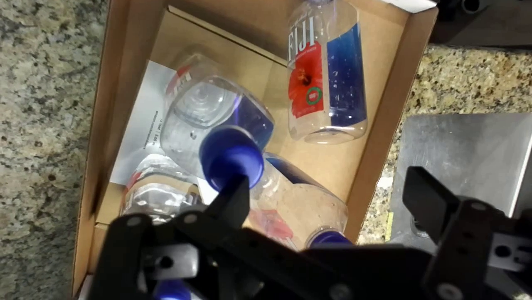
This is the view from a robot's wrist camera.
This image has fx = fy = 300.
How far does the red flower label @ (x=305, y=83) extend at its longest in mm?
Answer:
61
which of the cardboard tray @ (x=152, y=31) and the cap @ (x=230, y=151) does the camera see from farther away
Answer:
cardboard tray
